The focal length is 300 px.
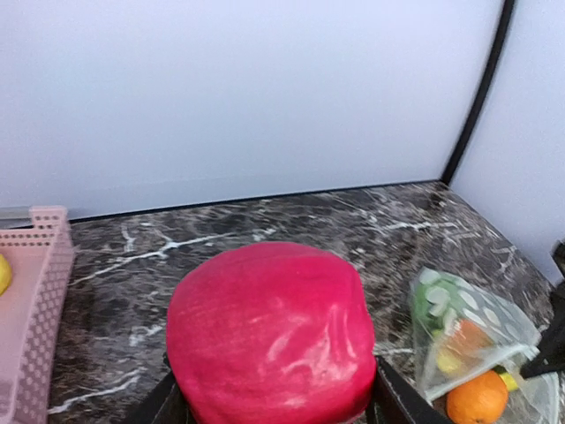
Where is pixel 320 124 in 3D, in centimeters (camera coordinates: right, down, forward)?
(9.0, -17.1, 56.8)

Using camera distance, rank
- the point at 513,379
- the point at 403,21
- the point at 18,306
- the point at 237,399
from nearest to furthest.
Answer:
the point at 237,399, the point at 513,379, the point at 18,306, the point at 403,21

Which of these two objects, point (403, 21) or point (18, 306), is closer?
point (18, 306)

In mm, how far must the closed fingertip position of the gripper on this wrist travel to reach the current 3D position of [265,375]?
24

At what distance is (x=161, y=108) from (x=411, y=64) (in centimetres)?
51.3

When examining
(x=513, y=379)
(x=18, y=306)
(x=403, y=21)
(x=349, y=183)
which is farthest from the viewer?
(x=349, y=183)

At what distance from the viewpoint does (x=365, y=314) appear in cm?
8.8

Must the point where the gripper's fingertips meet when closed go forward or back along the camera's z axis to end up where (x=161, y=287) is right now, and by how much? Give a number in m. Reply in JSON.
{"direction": "forward", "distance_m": 0.286}

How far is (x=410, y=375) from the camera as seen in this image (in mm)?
73

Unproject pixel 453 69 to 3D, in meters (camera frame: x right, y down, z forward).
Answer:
(0.445, -0.358, 0.606)

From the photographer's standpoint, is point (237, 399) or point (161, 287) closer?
point (237, 399)

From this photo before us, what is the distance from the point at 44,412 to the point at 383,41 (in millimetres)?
766

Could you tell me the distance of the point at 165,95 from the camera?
0.421 m

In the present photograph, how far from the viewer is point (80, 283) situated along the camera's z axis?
0.351 metres

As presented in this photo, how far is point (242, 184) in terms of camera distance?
57.9cm

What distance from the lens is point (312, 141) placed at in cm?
58.3

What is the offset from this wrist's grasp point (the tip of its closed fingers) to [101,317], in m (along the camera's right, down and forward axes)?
(-0.218, 0.076, 0.228)

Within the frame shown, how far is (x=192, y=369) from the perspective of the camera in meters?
0.077

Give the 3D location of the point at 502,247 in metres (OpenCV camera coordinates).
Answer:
(0.542, 0.082, 0.577)

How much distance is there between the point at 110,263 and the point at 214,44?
35.8 centimetres

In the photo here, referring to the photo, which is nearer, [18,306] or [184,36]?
[18,306]

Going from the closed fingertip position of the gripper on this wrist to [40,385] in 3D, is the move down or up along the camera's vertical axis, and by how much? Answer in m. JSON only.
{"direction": "down", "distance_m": 0.122}

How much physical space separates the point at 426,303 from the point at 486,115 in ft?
2.204

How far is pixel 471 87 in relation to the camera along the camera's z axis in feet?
2.191

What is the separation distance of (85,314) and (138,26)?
0.395 metres

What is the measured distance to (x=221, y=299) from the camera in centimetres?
8.3
